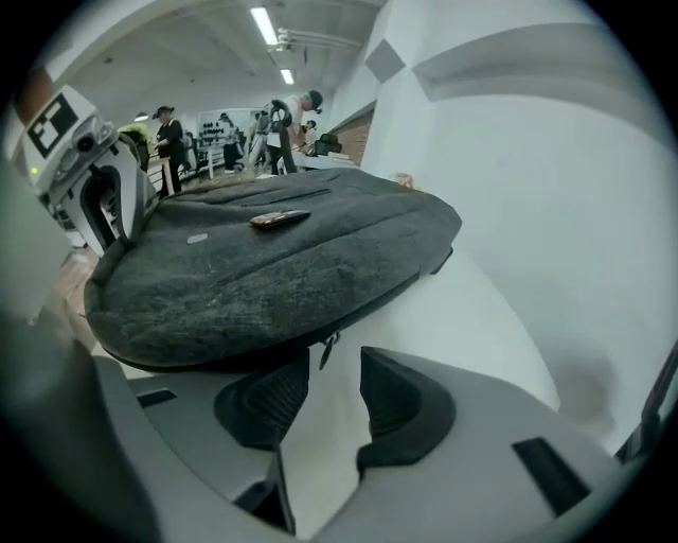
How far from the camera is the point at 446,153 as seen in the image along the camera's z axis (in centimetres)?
55.1

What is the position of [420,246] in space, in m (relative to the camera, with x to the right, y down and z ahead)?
(0.070, -0.020, 0.130)

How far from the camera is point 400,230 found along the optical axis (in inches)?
5.36

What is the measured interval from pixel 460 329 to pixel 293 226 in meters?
0.229

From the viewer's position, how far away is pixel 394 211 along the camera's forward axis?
169mm

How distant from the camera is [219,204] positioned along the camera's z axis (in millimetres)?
201

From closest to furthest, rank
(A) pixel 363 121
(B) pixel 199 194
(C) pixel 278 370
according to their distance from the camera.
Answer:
(C) pixel 278 370 → (B) pixel 199 194 → (A) pixel 363 121

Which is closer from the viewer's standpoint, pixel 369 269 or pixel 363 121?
pixel 369 269

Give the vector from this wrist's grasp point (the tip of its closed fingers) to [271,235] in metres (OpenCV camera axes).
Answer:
(-0.060, -0.086, 0.043)

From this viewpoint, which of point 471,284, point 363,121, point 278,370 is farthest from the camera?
point 363,121

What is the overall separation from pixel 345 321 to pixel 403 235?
0.090 m

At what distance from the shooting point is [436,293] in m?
0.201

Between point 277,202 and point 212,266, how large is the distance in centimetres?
17.5

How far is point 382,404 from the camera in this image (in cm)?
7.6

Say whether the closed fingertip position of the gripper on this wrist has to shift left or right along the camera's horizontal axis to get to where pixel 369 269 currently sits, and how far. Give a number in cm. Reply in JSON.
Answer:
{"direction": "right", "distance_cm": 2.5}

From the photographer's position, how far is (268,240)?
0.141 m

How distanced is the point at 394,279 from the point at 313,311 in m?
0.058

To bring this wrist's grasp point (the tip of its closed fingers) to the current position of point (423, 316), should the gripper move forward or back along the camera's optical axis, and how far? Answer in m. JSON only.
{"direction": "forward", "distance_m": 0.059}

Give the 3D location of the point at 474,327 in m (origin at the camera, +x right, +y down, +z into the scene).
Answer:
(0.176, 0.076, 0.165)

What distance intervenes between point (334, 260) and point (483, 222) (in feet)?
2.042

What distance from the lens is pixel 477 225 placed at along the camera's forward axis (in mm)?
454

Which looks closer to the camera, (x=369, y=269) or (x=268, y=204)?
(x=369, y=269)

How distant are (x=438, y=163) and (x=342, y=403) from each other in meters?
0.919

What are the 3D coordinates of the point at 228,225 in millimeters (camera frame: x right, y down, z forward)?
(-135, -53, 167)

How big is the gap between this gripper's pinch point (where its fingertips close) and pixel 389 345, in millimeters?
63

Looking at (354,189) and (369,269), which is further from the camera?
(354,189)

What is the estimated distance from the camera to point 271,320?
6.5 cm
